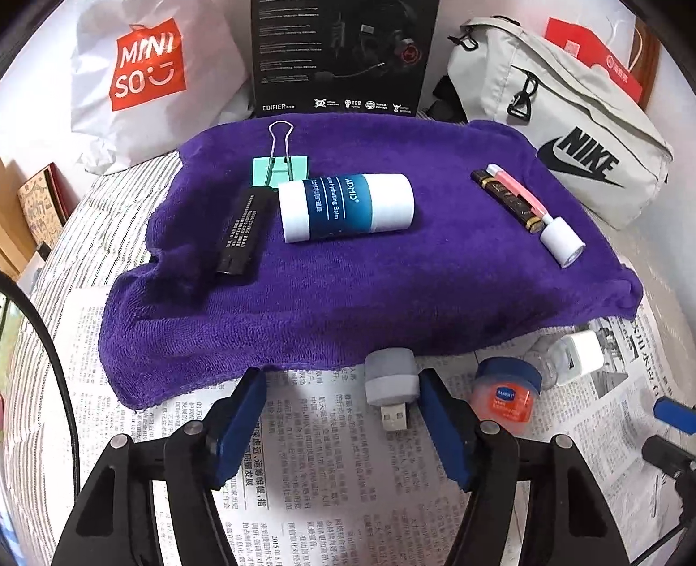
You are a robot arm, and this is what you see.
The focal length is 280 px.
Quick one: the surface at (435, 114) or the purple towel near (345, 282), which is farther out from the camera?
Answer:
surface at (435, 114)
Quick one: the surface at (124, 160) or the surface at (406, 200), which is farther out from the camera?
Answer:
surface at (124, 160)
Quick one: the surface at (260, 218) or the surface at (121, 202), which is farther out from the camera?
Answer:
surface at (121, 202)
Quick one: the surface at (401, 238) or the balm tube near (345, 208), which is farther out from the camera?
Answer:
surface at (401, 238)
